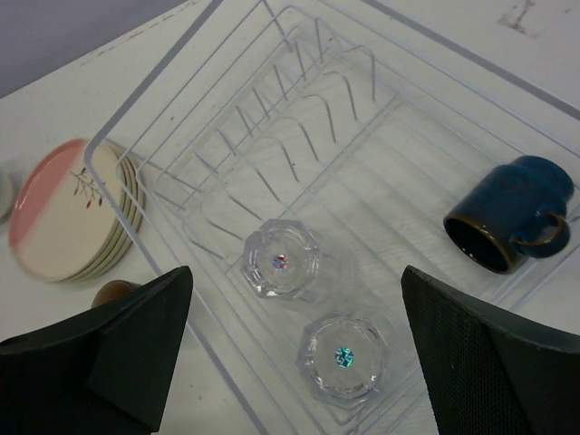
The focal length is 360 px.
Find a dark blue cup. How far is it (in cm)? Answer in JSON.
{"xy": [510, 219], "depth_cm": 24.9}
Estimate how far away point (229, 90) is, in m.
0.487
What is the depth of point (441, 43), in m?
0.388
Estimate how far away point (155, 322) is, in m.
0.114
